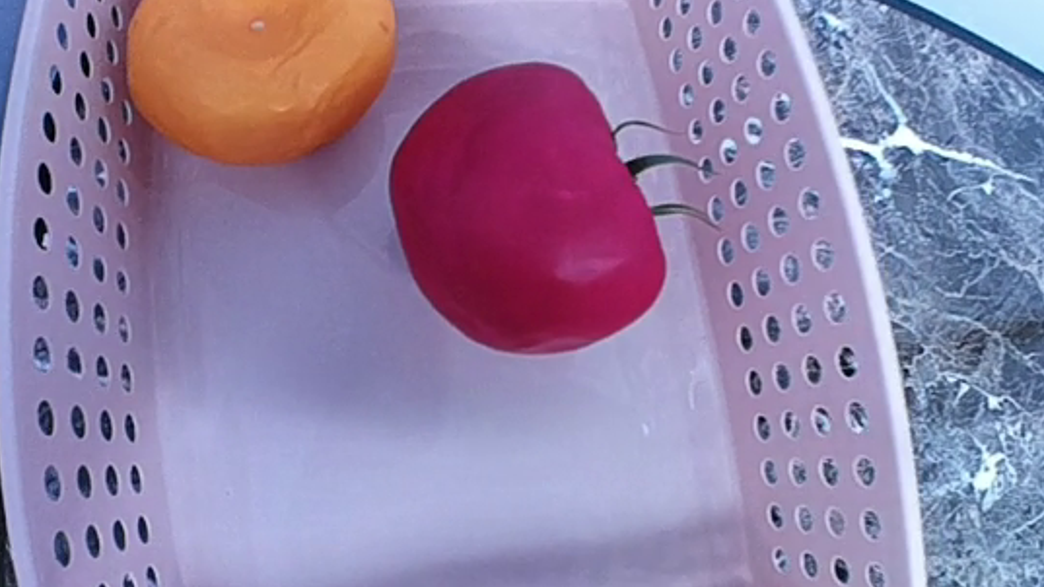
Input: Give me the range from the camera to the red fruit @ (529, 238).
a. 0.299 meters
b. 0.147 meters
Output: b. 0.147 meters
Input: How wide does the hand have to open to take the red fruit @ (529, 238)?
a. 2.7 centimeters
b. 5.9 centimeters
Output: b. 5.9 centimeters
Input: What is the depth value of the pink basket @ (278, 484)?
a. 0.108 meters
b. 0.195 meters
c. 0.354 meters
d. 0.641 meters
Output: b. 0.195 meters
